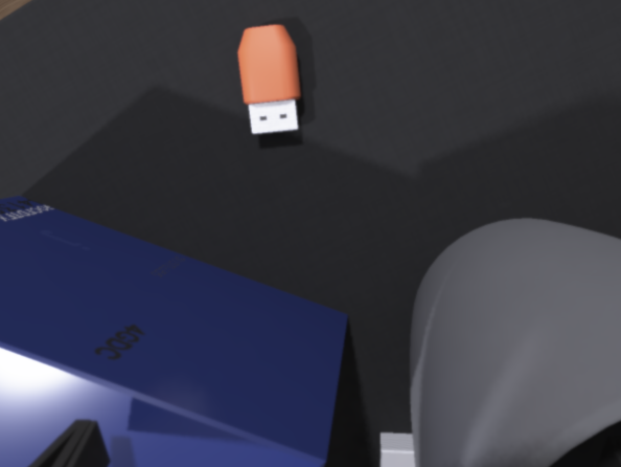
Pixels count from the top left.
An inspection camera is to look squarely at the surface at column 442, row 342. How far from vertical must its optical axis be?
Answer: 89 deg
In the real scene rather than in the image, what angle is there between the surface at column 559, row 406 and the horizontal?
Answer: 90 deg
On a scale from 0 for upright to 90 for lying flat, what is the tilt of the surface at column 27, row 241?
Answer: 0 deg
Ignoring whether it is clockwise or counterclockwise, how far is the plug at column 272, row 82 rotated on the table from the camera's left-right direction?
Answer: 84 deg
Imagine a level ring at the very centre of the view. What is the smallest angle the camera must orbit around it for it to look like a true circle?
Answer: 13 deg
